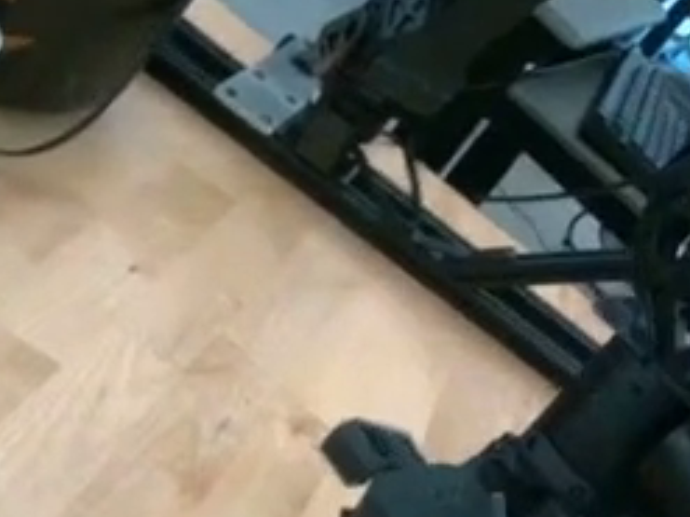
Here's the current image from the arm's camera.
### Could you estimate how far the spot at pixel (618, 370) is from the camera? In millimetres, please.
I'd say 330mm.

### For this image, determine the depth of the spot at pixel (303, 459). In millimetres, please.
Estimated at 508mm.

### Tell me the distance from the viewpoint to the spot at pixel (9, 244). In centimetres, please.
51.3cm, roughly.

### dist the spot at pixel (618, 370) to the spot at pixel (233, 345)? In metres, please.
Best guess: 0.273m.

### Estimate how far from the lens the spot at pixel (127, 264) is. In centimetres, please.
It's 55.1cm away.

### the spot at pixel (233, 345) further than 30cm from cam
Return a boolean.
True

